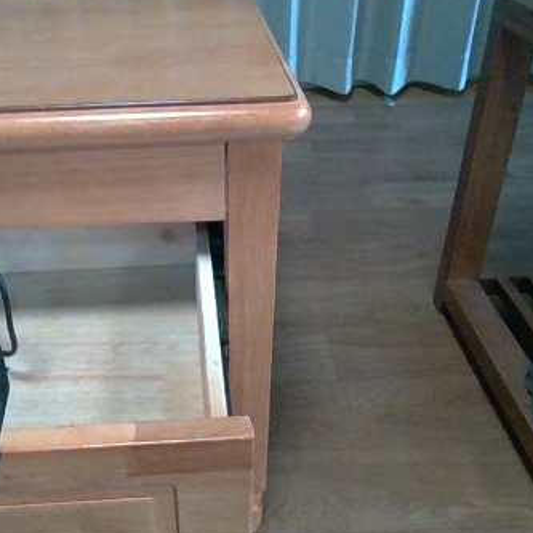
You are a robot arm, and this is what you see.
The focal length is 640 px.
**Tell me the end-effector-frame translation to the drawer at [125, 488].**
4.8 cm left / 19.8 cm down / 12.5 cm forward

